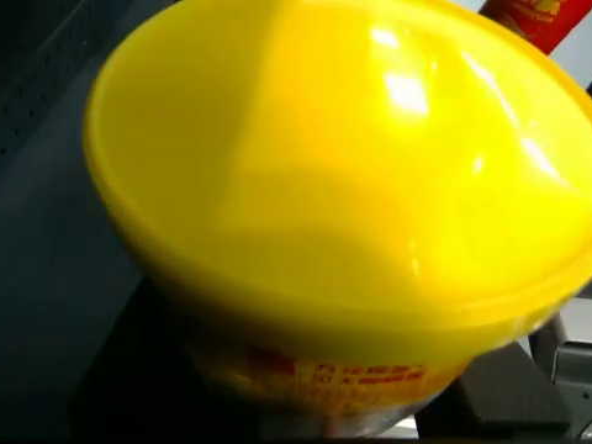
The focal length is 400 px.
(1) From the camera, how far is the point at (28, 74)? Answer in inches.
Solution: 14.1
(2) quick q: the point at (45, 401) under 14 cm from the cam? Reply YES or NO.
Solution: NO
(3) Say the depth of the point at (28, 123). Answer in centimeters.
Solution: 35.9
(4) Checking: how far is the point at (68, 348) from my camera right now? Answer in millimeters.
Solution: 244
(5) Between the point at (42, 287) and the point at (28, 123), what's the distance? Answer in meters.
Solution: 0.182
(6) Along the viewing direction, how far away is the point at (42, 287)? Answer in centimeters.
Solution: 26.7
